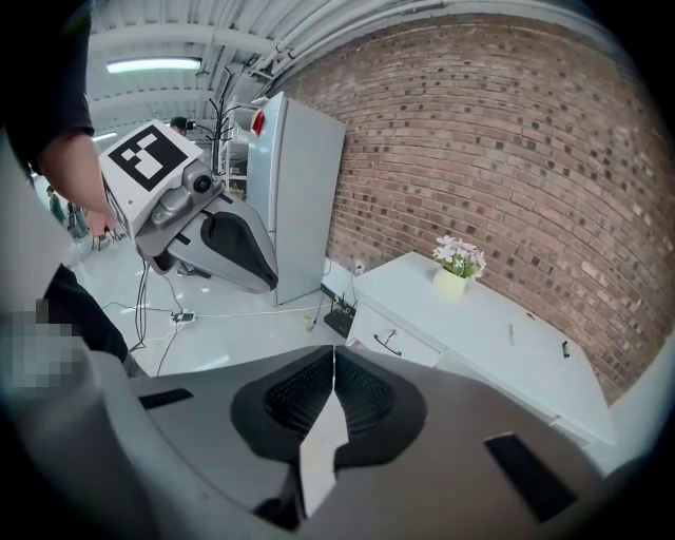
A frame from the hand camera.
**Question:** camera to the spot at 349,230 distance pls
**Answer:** Looks like 51.2 inches.

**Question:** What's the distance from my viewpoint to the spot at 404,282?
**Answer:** Maybe 22.5 inches.

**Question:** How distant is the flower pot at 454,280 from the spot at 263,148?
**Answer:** Straight line: 49.2 inches.

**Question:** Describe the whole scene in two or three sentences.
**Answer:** The photo shows an indoor room with a brick wall, a glossy pale floor and a white ceiling with exposed pipes. A white cabinet with a pot of pink and white flowers stands against the wall, and a tall light grey fridge-like unit is further back. On the left, a person's arm is beside a second gripper that carries a black-and-white marker, while the jaws of the camera's own gripper fill the foreground.

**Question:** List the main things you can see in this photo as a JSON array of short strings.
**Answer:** ["brick wall", "white cabinet with drawers", "potted flowers", "tall light grey fridge-like cabinet", "second gripper with a black-and-white square marker", "person's arm", "cables on the floor", "power strip", "ceiling light", "gripper jaws in the foreground"]

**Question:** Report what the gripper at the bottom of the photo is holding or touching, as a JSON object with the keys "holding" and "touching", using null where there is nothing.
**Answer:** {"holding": null, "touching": null}

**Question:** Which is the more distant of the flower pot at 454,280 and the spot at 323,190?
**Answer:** The spot at 323,190 is further.

